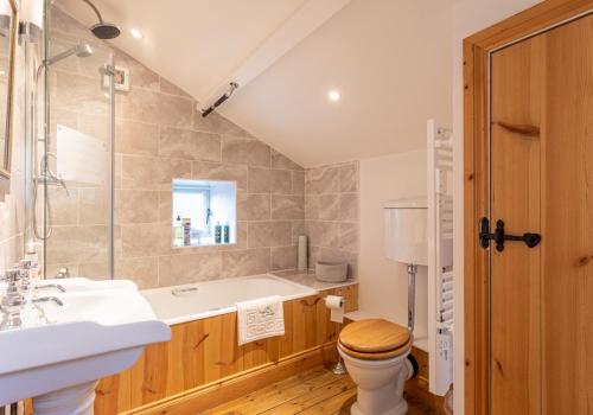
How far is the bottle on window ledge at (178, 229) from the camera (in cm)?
283.6
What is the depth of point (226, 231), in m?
3.090
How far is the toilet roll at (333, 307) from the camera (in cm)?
245.5
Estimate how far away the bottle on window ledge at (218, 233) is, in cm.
306.9
